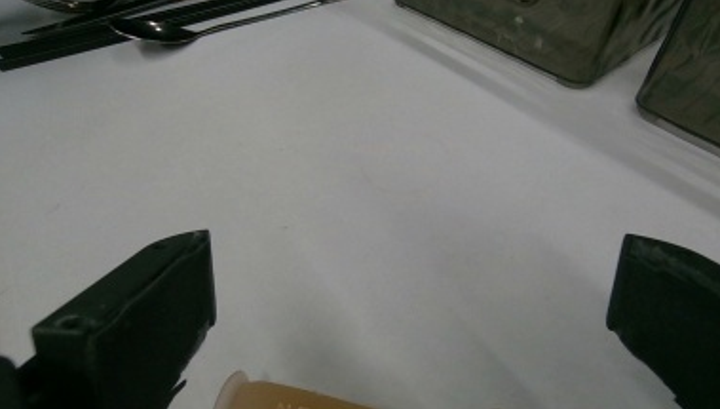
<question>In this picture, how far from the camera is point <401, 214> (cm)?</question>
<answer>About 16.3 cm.</answer>
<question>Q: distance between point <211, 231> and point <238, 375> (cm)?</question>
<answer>About 6.4 cm.</answer>
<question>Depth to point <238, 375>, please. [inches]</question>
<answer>About 5.1 in.</answer>
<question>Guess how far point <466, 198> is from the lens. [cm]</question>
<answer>About 16.4 cm.</answer>
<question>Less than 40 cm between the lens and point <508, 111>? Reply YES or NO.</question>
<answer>YES.</answer>
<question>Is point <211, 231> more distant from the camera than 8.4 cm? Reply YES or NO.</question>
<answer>YES.</answer>
